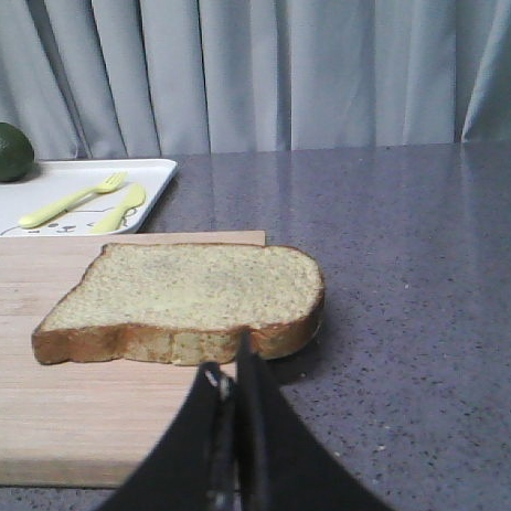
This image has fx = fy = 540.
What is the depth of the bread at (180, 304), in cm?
28.6
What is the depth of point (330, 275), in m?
0.385
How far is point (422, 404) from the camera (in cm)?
25.2
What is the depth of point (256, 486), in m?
0.071
